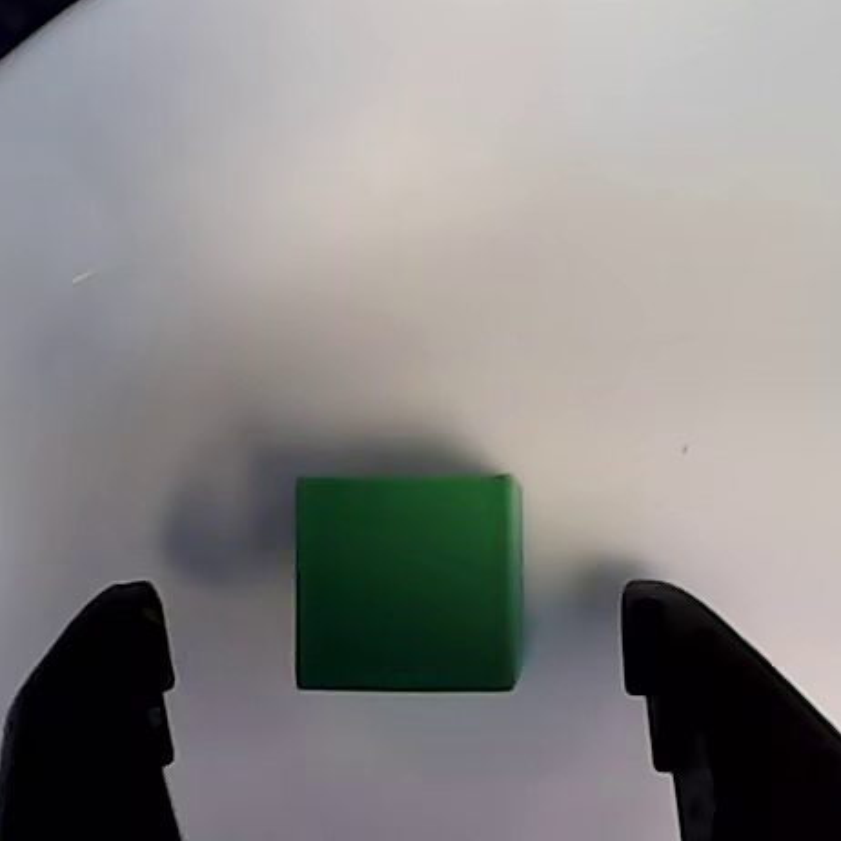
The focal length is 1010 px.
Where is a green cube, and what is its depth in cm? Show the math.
Position in the image: (406, 581)
Edges: (409, 476), (409, 692)
Apparent span = 692 - 476 = 216 px
True span ~ 2.0 cm
Depth = focal length * true span / apparent span = 1010 * 2.0 / 216 = 9.4 cm
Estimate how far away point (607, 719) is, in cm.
10.5
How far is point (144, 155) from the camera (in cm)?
11.3
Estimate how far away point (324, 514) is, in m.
0.091
